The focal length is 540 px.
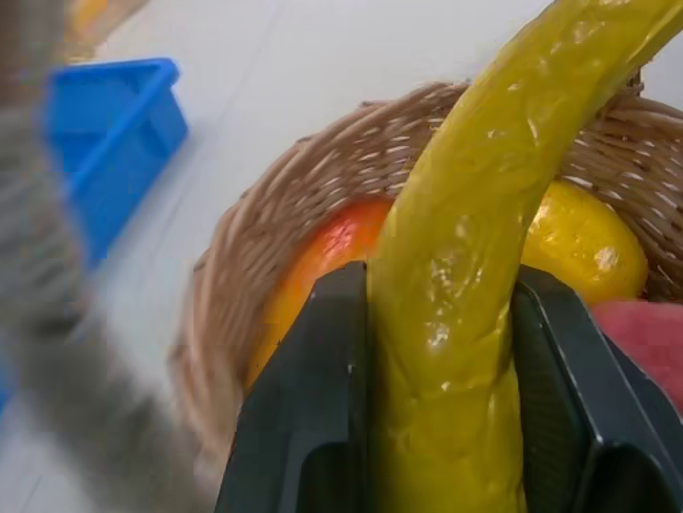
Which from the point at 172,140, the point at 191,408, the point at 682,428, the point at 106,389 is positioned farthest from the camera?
the point at 172,140

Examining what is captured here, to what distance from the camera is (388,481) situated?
7.2 centimetres

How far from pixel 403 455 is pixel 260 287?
146mm

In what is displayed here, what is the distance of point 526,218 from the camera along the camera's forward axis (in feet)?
0.26

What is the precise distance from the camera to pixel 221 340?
0.19 meters

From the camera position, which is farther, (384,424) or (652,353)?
(652,353)

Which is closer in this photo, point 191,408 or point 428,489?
point 428,489

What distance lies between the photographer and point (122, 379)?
82 mm

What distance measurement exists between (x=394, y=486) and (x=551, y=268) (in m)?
0.16

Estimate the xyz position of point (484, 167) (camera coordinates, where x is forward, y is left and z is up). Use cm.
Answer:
(7.7, -2.1, 1.3)

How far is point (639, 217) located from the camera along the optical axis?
0.21 metres

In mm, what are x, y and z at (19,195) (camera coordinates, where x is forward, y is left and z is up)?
(64, 38, 7)

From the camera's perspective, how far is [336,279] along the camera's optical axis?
0.08 metres

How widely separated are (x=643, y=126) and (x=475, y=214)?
0.16m

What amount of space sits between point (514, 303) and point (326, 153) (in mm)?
149

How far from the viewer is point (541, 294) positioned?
0.08 m

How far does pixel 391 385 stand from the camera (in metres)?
0.07

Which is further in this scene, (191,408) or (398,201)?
(191,408)

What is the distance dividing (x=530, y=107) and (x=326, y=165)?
0.472 feet

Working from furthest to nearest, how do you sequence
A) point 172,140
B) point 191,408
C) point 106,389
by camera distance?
point 172,140, point 191,408, point 106,389

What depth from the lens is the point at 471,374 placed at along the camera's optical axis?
2.81 inches

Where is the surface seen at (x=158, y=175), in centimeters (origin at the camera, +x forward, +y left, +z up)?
(39.7, 13.4, 6.0)

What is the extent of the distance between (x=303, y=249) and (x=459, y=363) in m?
0.16
